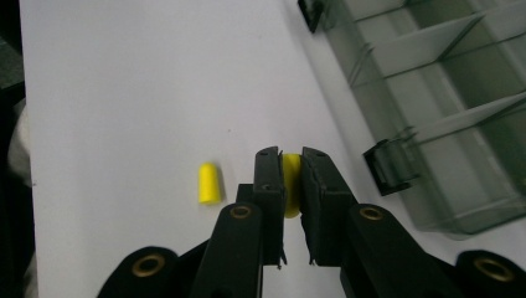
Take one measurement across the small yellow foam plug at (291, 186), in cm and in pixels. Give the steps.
True size ≈ 2.2 cm
Opposite edges: (291, 154), (291, 217)
Apparent size = 217 − 154 = 63 px
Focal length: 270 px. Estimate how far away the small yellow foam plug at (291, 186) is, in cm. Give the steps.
Distance = focal length × true size ÷ apparent size = 270 × 2.2 ÷ 63 = 9.4 cm
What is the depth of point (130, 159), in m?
0.17
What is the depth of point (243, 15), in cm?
20.1
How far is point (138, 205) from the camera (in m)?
0.17
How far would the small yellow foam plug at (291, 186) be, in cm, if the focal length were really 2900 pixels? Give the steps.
Distance = focal length × true size ÷ apparent size = 2900 × 2.2 ÷ 63 = 101.3 cm
